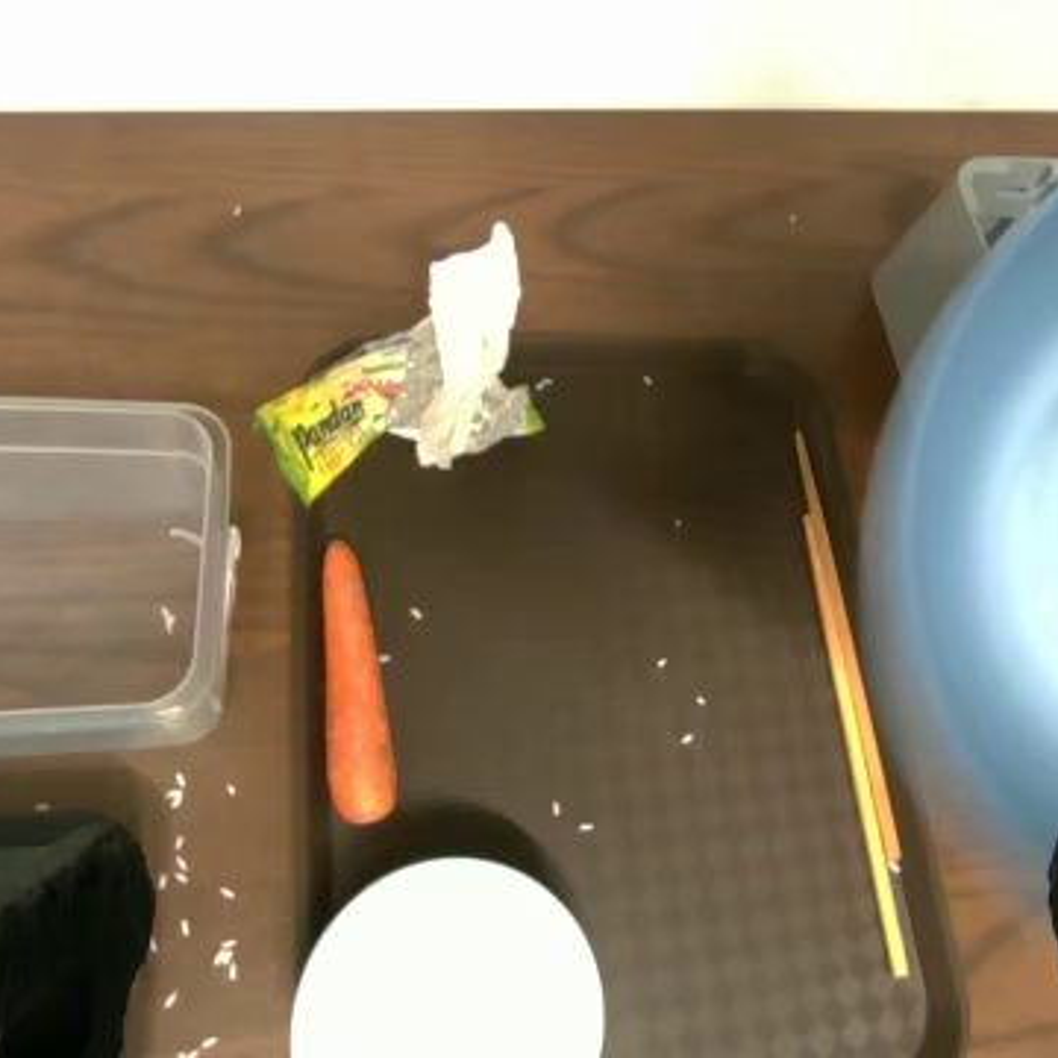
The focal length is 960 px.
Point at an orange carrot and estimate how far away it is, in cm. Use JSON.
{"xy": [365, 783], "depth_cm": 41.3}
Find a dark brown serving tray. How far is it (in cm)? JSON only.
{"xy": [592, 556], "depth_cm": 50.6}
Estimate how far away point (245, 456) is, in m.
0.492
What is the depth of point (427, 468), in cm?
50.7
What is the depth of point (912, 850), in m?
0.478
